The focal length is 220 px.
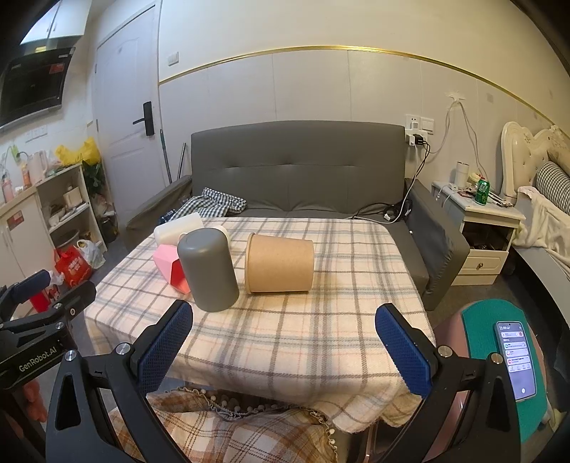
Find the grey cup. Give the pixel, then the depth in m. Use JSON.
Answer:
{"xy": [209, 269], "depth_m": 0.259}

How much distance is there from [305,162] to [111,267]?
5.038ft

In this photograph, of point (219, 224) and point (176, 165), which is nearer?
point (219, 224)

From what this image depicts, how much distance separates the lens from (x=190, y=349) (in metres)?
0.230

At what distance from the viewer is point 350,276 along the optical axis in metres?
0.343

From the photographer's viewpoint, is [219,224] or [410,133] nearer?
[219,224]

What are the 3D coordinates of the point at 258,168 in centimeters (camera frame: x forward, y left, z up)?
(108.2, 13.8, 36.2)

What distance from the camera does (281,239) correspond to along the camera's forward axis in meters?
0.303

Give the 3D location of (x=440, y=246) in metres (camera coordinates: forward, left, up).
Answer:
(0.600, -0.517, -0.023)

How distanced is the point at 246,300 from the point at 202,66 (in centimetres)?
136.3

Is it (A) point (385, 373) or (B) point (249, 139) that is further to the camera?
(B) point (249, 139)

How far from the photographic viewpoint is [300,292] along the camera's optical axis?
0.319 m

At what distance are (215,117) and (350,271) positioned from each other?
1.198m

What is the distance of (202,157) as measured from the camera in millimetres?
1129

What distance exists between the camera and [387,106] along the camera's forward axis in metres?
0.891

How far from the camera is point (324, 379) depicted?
0.197 m

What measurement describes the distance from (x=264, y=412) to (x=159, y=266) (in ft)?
0.990

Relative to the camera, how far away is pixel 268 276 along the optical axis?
0.280m
